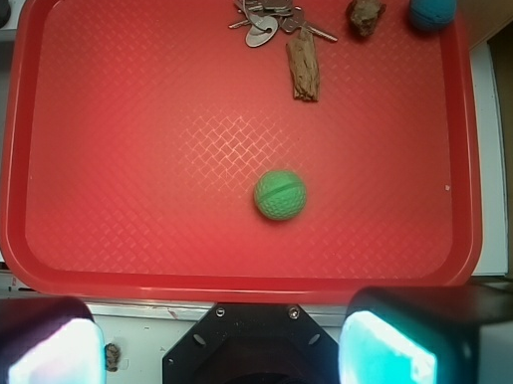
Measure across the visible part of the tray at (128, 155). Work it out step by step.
Physical size ≈ 42.2 cm
Edges: (5, 131), (475, 131)
Apparent size = 475 − 5 = 470 px
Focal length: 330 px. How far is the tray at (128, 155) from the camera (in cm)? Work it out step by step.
Depth = focal length × physical size ÷ apparent size = 330 × 42.2 ÷ 470 = 29.6 cm
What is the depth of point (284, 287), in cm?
27.4
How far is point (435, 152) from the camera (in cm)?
29.1
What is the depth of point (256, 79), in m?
0.30
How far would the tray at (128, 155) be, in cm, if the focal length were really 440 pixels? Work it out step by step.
Depth = focal length × physical size ÷ apparent size = 440 × 42.2 ÷ 470 = 39.5 cm
